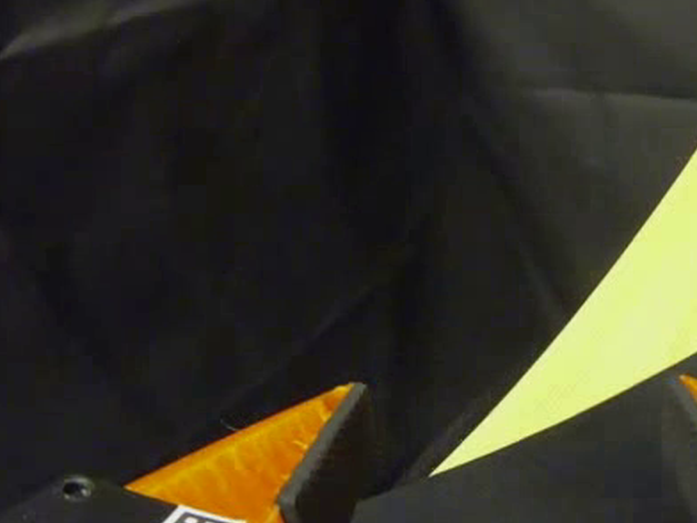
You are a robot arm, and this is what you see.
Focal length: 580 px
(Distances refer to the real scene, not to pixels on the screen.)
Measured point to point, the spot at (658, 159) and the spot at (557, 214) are 197 mm apart.
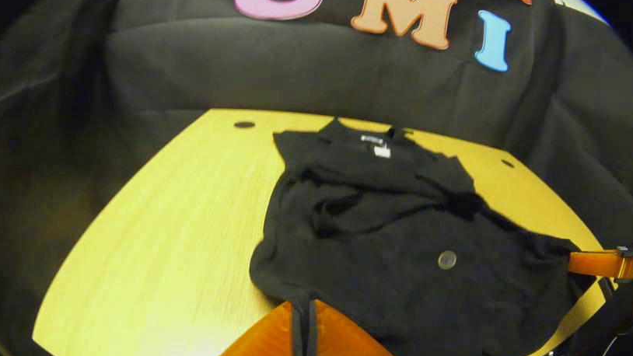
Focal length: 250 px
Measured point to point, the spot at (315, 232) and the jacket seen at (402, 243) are 98 mm apart.
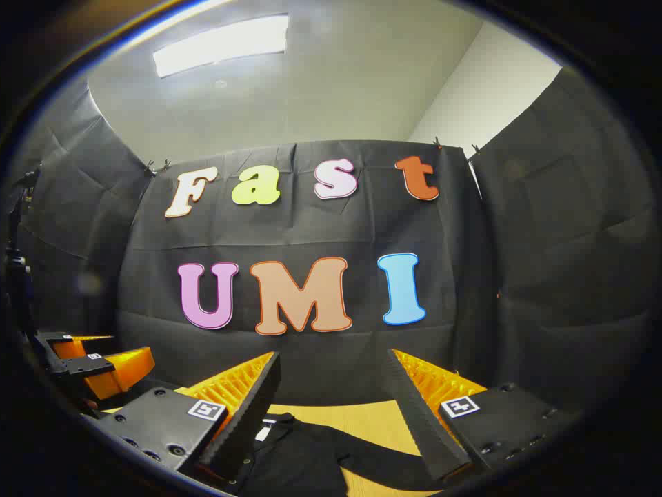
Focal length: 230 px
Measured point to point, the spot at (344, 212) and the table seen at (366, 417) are 871 mm apart.
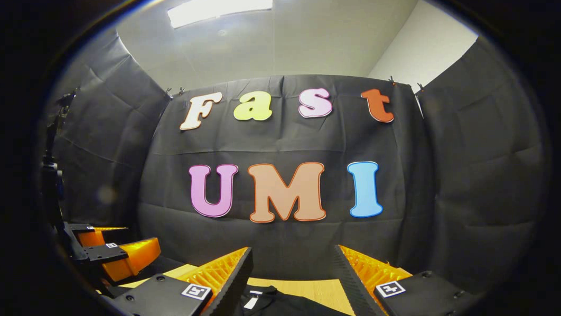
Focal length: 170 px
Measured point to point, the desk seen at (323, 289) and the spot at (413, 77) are 1942 mm apart.
